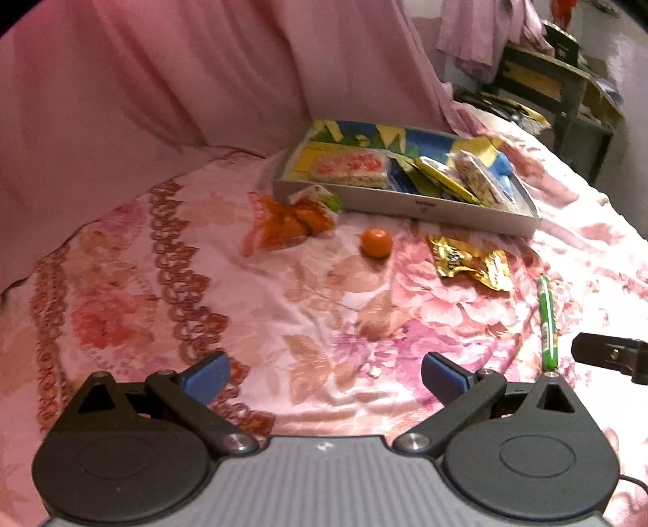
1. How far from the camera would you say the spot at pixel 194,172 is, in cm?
About 40.5 centimetres.
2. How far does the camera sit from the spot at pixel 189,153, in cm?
About 44.0 centimetres.
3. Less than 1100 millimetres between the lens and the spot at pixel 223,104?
Yep.
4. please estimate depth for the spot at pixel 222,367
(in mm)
About 121 millimetres.
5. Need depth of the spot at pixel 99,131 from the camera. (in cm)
About 34.8 centimetres.
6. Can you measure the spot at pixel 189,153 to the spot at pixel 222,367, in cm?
About 45.0 centimetres.
